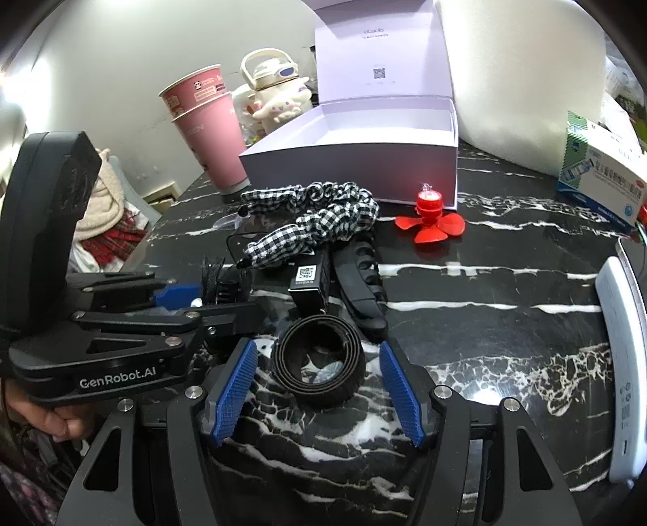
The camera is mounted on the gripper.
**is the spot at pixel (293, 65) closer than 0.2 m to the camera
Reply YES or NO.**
NO

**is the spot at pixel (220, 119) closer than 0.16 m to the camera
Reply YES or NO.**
NO

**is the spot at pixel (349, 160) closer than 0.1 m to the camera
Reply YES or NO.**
NO

